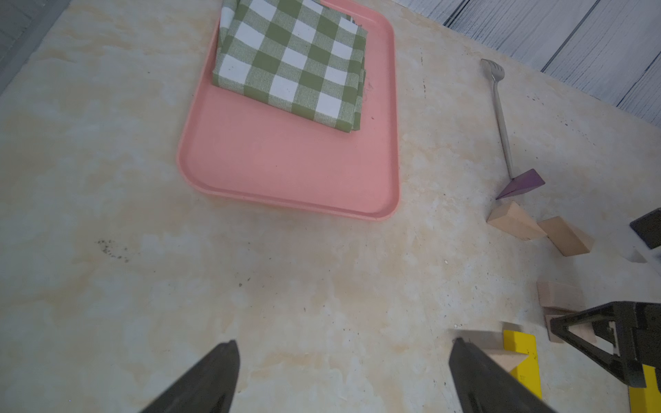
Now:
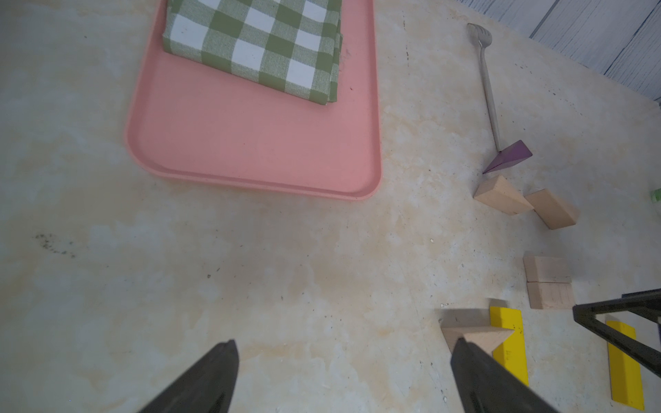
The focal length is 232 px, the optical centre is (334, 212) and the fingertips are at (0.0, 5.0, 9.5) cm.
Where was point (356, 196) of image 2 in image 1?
[375, 217]
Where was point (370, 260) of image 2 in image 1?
[387, 278]
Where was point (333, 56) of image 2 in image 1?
[358, 89]
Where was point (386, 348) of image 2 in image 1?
[400, 364]
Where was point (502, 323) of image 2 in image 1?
[516, 347]
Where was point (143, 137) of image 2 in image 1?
[190, 158]
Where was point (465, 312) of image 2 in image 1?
[479, 334]
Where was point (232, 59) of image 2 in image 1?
[270, 92]
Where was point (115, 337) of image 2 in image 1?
[157, 336]
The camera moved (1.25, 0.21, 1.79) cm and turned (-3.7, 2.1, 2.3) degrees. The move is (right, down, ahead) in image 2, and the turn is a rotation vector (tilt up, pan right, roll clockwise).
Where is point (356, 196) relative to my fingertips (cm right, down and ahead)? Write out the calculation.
Match in image 1: (375, 217)
Lens distortion: small
With the camera's turn undone = (375, 217) rotated by (3.7, -2.1, -2.3) degrees = (366, 201)
Parallax in x = 366 - 356 = 10 px
Pixels from centre = 366 - 334 = 32 px
Depth = (focal length · move right - pixels from centre · move ahead) / parallax = (232 · 1.25 - 32 · 1.79) / 10 = (290 - 57.28) / 10 = 232.72 / 10 = 23.3 cm
Right of the camera = (x - centre x) · depth / focal length = (356 - 334) · 23.3 / 232 = 2.2 cm
Down from the camera = (y - centre y) · depth / focal length = (196 - 212) · 23.3 / 232 = -1.6 cm
Offset = (right, down, depth) - fingertips = (2.2, -1.6, 23.3) - (0.0, 5.0, 9.5) = (2.2, -6.6, 13.8) cm
Between the fingers? no
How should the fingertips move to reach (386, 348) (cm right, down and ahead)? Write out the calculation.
Match in image 1: (400, 364)
Lens distortion: small
With the camera's turn undone = (400, 364) rotated by (3.7, -2.1, -2.3) degrees = (394, 340)
Parallax in x = 394 - 386 = 8 px, too small to triangulate
Estimated depth ≈ 21.0 cm
Right of the camera ≈ 4.7 cm
Down from the camera ≈ 11.5 cm
Offset = (right, down, depth) - fingertips = (4.7, 11.5, 21.0) - (0.0, 5.0, 9.5) = (4.7, 6.5, 11.5) cm
Between the fingers? no
